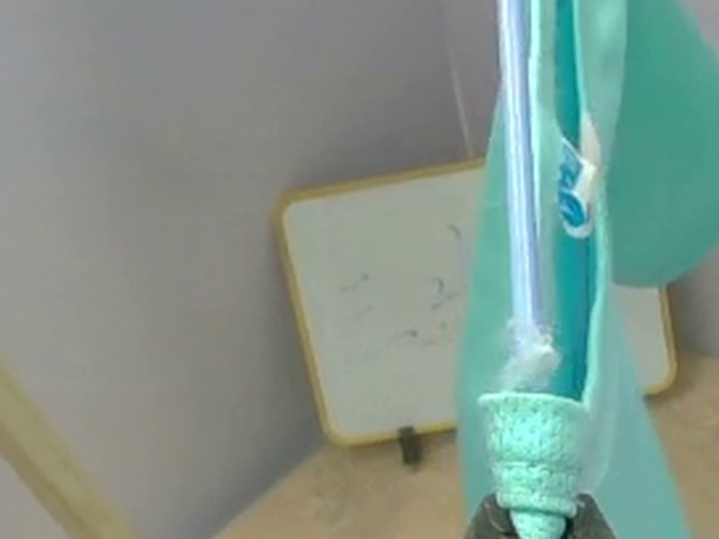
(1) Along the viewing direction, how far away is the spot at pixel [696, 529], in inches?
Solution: 29.3
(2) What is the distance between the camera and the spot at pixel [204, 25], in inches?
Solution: 30.4
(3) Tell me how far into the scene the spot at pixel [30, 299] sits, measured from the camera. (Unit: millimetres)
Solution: 749
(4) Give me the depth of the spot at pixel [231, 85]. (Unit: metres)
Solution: 0.800
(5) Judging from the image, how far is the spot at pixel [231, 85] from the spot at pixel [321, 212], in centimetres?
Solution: 12.1
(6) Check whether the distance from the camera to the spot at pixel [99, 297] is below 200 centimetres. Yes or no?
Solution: yes
